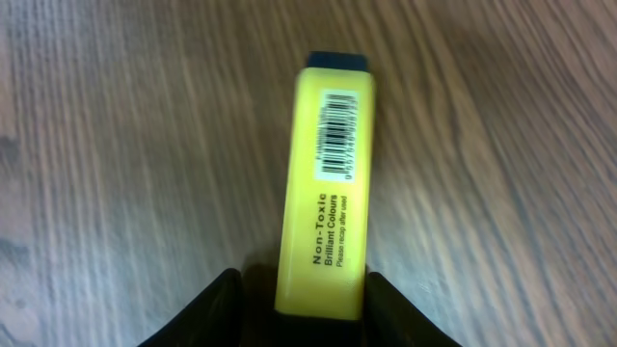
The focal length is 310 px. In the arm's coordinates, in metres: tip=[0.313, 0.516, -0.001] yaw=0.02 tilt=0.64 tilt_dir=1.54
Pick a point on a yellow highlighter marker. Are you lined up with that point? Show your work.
Yellow highlighter marker: pixel (320, 284)
Spot straight below the gripper: (305, 286)
Offset right in the image: about 0.004 m
Offset up in the image: about 0.003 m
Image right, in the arm's axes = (cos(yaw), sin(yaw)) = (cos(0.02), sin(0.02)) = (1.000, 0.020)
Image up, in the arm's axes = (-sin(yaw), cos(yaw)) = (-0.020, 1.000)
Move = offset right * image right + offset up * image up = 0.004 * (1.000, 0.020) + 0.003 * (-0.020, 1.000) = (0.004, 0.003) m
Target = tip + move = (0.313, 0.516) + (0.004, 0.003) = (0.317, 0.519) m
Distance to move = sqrt(0.004^2 + 0.003^2) = 0.005 m
Lined up (within 0.02 m)? 0.005 < 0.02, so yes
